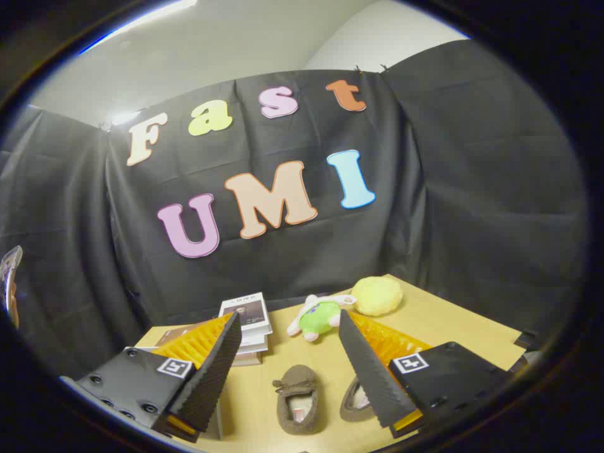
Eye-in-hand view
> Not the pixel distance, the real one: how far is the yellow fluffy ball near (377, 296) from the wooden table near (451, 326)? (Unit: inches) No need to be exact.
Straight line: 11 inches.
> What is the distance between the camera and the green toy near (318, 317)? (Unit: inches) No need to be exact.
It's 21 inches away.
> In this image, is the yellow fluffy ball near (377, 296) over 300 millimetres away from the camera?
Yes.
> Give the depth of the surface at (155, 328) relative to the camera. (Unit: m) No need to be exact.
It's roughly 0.74 metres from the lens.
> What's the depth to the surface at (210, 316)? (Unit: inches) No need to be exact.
Depth: 36 inches.
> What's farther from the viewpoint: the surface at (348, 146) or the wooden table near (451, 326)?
The surface at (348, 146) lies farther out.
